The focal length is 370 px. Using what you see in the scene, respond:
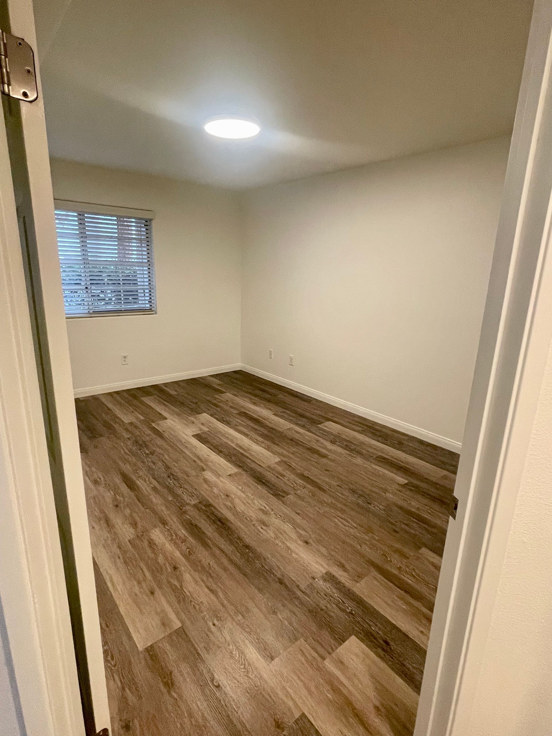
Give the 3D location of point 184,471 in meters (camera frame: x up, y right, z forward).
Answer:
(-0.75, -0.66, 2.68)

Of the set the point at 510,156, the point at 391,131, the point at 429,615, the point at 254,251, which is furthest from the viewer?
the point at 254,251

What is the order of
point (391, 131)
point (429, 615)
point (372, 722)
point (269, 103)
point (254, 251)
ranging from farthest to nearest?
point (254, 251), point (391, 131), point (269, 103), point (429, 615), point (372, 722)

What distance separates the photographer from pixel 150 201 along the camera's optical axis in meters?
4.11

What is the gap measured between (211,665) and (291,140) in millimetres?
3067

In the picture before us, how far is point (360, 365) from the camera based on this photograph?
3.73 meters

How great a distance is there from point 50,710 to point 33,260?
87 cm

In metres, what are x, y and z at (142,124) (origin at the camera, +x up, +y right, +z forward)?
(1.60, -0.87, 2.45)

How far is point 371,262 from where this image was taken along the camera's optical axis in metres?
3.47

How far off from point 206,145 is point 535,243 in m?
2.84

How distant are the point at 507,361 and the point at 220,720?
1417 mm

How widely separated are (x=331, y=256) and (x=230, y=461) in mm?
2281

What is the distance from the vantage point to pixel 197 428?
134 inches

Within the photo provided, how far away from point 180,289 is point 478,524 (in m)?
4.32

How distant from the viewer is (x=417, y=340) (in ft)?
10.6

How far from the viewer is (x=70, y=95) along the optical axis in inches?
81.1

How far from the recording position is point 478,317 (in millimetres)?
2832

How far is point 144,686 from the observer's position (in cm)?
131

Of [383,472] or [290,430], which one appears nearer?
[383,472]

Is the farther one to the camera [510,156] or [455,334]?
[455,334]

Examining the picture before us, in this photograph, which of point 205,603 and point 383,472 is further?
point 383,472

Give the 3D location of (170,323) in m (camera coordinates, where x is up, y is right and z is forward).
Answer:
(0.55, -1.29, 4.56)

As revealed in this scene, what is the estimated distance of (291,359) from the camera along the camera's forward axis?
14.8ft
